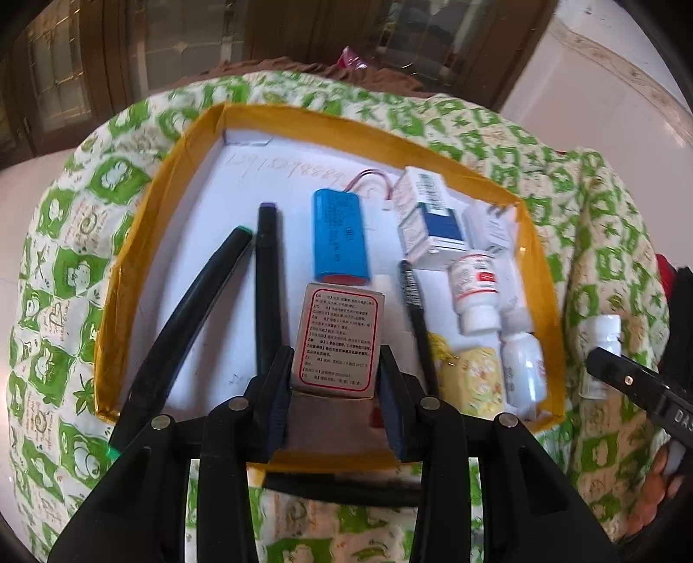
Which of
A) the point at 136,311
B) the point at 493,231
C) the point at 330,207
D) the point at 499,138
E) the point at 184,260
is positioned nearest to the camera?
the point at 136,311

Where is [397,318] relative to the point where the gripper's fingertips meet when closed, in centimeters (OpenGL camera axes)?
(3.7, 1.6, -1.8)

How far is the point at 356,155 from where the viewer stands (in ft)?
0.706

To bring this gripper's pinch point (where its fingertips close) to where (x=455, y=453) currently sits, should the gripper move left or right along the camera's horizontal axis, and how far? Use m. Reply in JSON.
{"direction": "right", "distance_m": 0.032}

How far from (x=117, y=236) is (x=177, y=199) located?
48 mm

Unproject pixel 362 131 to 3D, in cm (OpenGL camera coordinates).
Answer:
(2.4, 12.6, -19.3)

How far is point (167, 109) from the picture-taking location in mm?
148

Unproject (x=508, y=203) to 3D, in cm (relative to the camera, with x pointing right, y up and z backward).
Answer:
(19.2, 8.9, -23.7)

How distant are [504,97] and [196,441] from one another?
4.062 feet

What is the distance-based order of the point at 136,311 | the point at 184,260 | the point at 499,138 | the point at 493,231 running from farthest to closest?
the point at 499,138
the point at 493,231
the point at 184,260
the point at 136,311

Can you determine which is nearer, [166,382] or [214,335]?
[166,382]

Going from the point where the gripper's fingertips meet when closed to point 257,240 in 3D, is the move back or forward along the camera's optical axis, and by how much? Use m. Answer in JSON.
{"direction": "forward", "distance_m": 0.027}

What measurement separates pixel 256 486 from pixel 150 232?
0.152 meters

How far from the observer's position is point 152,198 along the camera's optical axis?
0.119m

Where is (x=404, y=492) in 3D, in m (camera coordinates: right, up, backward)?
(0.043, -0.125, -0.120)

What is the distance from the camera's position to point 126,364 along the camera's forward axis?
0.333 feet

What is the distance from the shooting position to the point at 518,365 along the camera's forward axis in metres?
0.163

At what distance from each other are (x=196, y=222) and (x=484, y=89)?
3.661 feet

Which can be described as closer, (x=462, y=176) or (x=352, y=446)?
(x=352, y=446)

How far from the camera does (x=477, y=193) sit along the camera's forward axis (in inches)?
9.20

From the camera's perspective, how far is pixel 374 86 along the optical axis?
38.1 cm

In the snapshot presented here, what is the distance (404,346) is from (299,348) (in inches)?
2.61

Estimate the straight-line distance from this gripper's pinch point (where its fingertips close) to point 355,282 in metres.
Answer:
0.052

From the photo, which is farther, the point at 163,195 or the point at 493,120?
the point at 493,120

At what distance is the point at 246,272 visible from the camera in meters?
0.157

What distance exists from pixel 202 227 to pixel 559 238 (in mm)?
357

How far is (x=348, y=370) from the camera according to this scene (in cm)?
10.0
